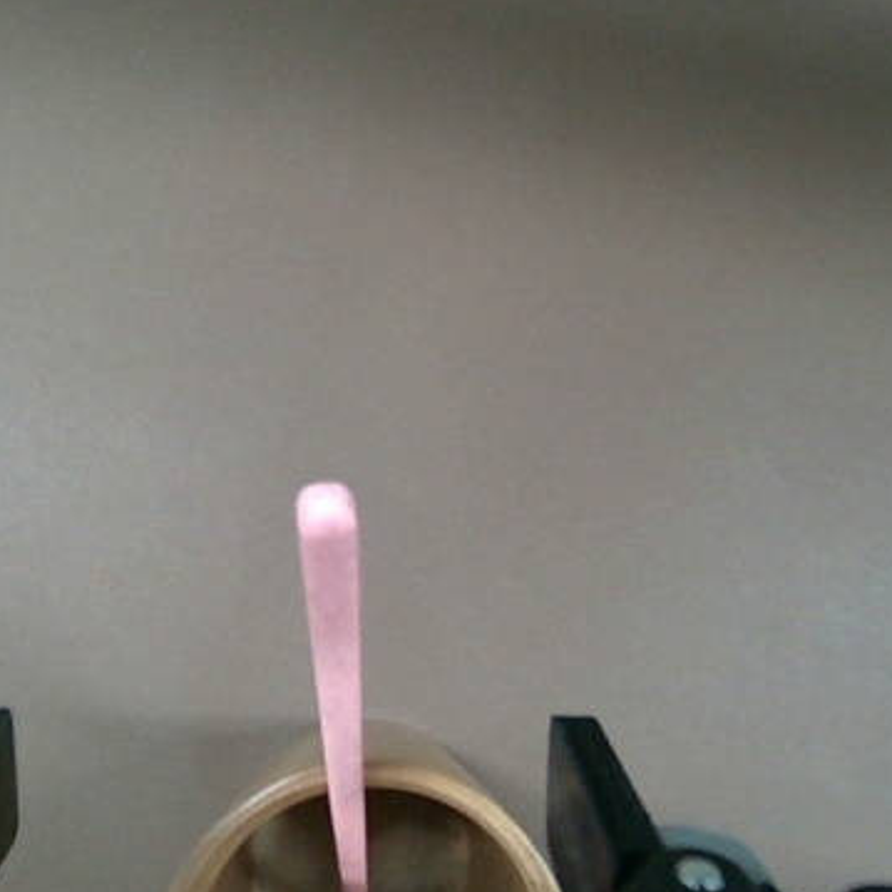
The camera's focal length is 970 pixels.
Question: If this picture were rotated 90 degrees clockwise, which of the chopstick seen at (334, 662) or the tan cup seen at (443, 890) would be further left?
Answer: the tan cup

Question: In a re-render with exponential distance fog, which would show weaker contrast, the tan cup seen at (443, 890) or the chopstick seen at (334, 662)?
Answer: the tan cup

Question: If the two were slid sideways, each keeping its distance from the camera, until they overlapped in the picture, which of the chopstick seen at (334, 662) or the tan cup seen at (443, 890) would be partly hidden?
Answer: the tan cup

